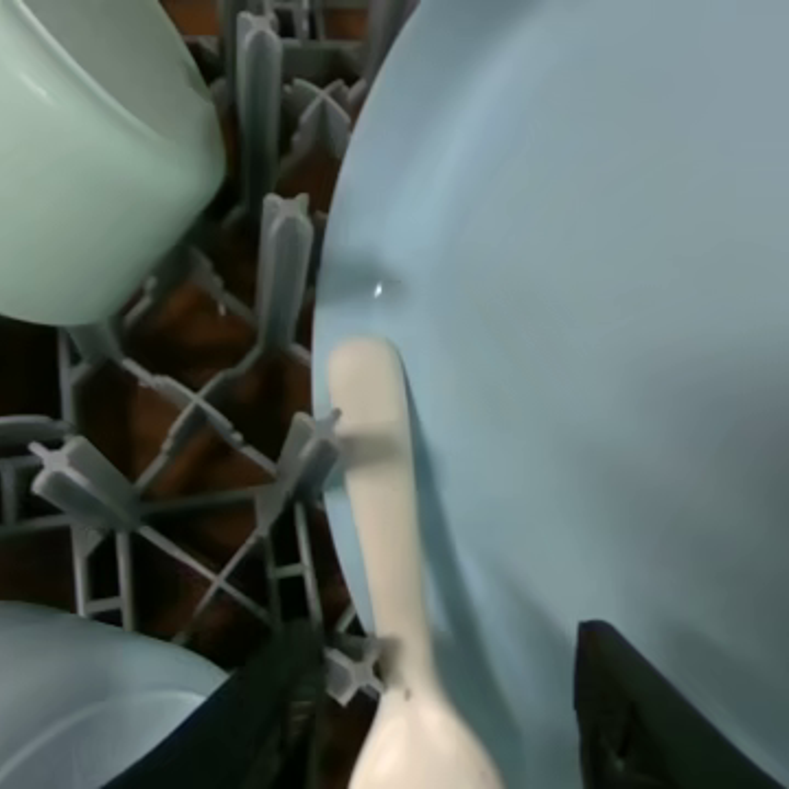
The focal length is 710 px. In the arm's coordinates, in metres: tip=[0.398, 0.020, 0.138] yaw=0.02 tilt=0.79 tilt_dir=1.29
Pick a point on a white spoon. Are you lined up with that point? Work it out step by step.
White spoon: pixel (380, 546)
Spot straight below the gripper: (358, 641)
Offset right in the image ≈ 0.005 m
Offset up in the image ≈ 0.022 m
Image right, in the arm's axes = (cos(yaw), sin(yaw)) = (cos(0.02), sin(0.02)) = (1.000, 0.020)
Image up, in the arm's axes = (-sin(yaw), cos(yaw)) = (-0.020, 1.000)
Move = offset right × image right + offset up × image up = 0.005 × (1.000, 0.020) + 0.022 × (-0.020, 1.000) = (0.005, 0.022) m
Target = tip + move = (0.398, 0.020) + (0.005, 0.022) = (0.403, 0.042) m
Distance to move = √(0.005² + 0.022²) = 0.023 m
Lined up (within 0.02 m)? 0.023 ≥ 0.02, so no
